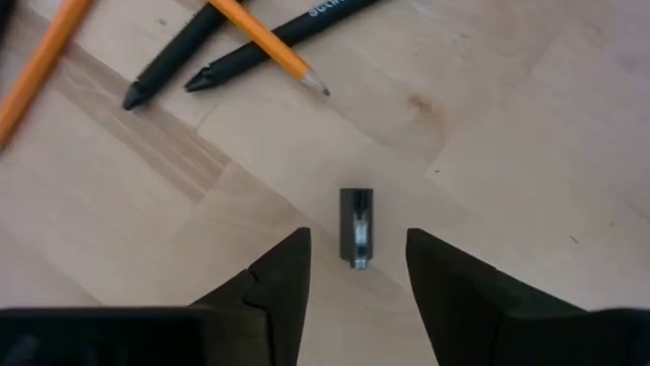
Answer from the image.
| the orange pencil at pixel 68,16 left/right of gripper | left |
| required lateral move for the black pen at pixel 254,54 | left |
| the orange pencil at pixel 68,16 depth estimate | 0.15 metres |
| forward distance from the fingertips along the approach axis to the black pen at pixel 254,54 | 0.06 metres |
